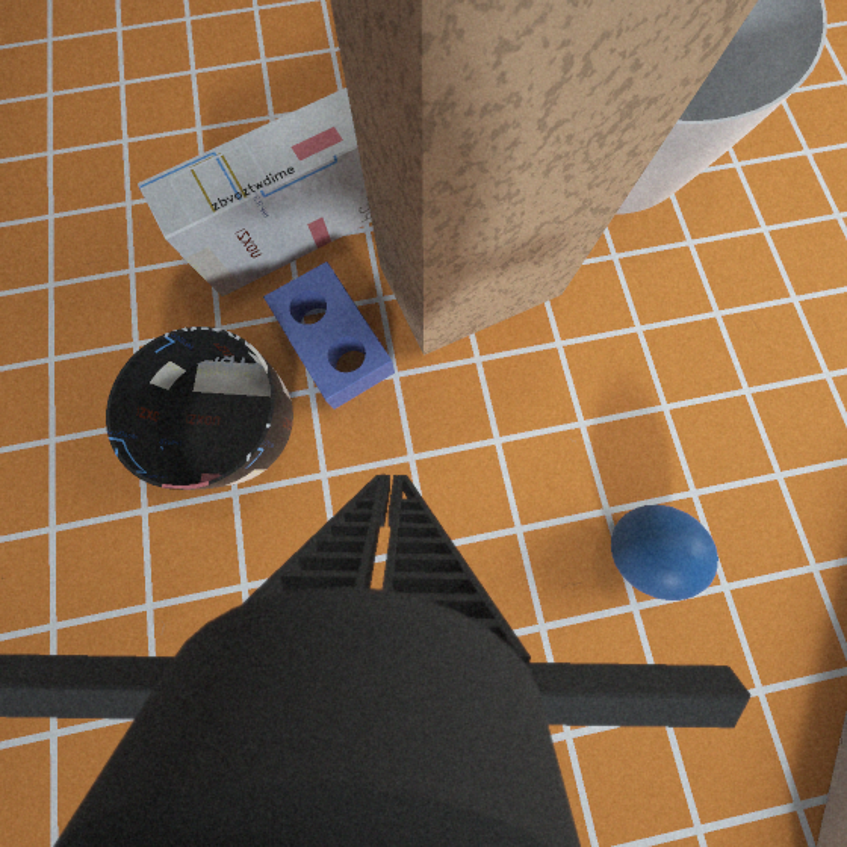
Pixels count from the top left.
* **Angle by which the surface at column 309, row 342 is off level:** 0°
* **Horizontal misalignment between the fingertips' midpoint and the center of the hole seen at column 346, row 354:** 69 mm
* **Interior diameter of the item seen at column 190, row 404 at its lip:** 71 mm
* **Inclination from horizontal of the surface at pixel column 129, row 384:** 88°
